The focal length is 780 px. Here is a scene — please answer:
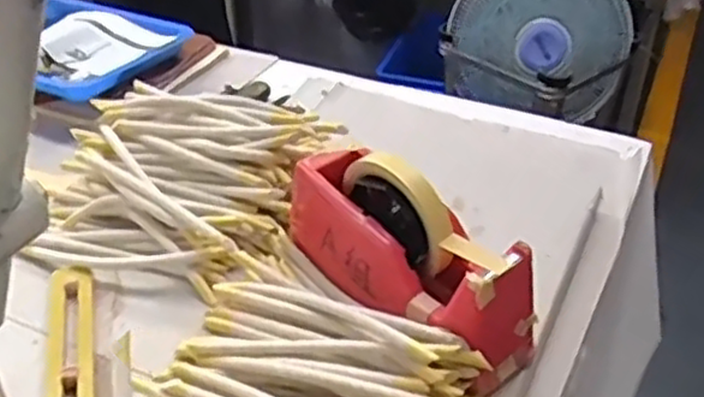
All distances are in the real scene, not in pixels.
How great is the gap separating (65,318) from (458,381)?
292 mm

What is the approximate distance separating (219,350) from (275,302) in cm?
4.9

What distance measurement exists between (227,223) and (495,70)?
3.719 feet

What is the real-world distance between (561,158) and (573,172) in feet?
0.07

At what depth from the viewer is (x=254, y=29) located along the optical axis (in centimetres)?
225.0

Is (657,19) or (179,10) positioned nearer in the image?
(657,19)

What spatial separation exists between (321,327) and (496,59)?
1.20 meters

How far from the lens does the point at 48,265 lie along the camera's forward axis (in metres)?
0.63

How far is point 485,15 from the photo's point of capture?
1.66 metres

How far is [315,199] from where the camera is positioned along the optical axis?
0.58 meters

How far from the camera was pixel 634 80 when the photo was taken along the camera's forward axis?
1.77 m

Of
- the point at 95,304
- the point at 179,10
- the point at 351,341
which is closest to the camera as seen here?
the point at 351,341

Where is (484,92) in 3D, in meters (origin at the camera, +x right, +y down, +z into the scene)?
(0.295, -0.236, 1.721)

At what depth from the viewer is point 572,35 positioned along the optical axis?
5.453 ft

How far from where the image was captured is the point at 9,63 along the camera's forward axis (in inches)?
11.34

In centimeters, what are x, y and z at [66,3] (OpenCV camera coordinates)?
(-38.0, -26.0, 104.8)

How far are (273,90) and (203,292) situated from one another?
435 mm

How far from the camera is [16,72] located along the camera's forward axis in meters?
0.29

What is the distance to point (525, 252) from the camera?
494 millimetres

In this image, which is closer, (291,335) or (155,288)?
(291,335)

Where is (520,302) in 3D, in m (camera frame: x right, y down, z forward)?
(0.112, 0.069, 0.512)

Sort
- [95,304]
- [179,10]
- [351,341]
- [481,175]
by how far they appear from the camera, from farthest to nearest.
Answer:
[179,10]
[481,175]
[95,304]
[351,341]

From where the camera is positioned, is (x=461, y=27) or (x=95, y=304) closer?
(x=95, y=304)
